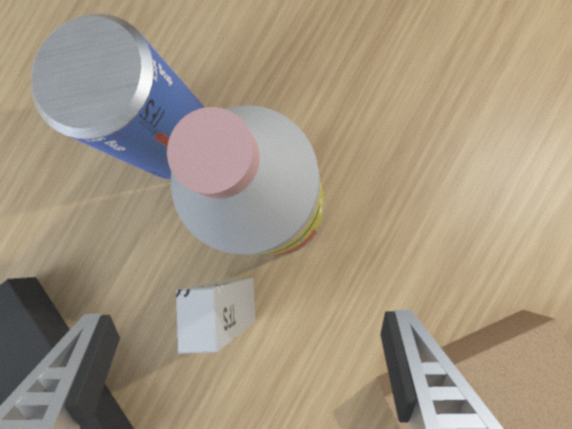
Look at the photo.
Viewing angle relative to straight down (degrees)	9 degrees
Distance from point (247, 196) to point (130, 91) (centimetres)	9.2 centimeters
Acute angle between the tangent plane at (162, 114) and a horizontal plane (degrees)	90 degrees
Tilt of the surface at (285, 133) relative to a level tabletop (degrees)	58 degrees
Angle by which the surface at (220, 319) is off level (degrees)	90 degrees
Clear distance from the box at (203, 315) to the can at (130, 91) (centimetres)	8.3 centimeters
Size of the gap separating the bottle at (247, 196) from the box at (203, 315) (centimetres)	2.0 centimeters
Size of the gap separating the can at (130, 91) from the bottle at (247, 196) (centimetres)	3.0 centimeters
